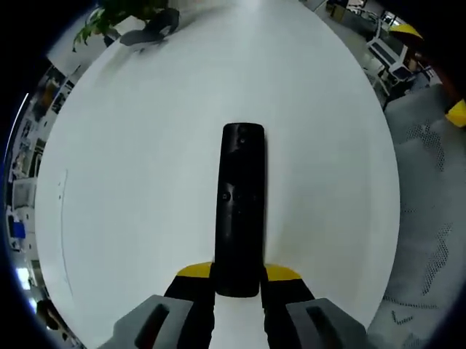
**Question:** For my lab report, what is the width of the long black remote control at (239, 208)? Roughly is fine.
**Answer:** 4 cm

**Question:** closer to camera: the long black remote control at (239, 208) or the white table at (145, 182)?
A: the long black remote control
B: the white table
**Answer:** A

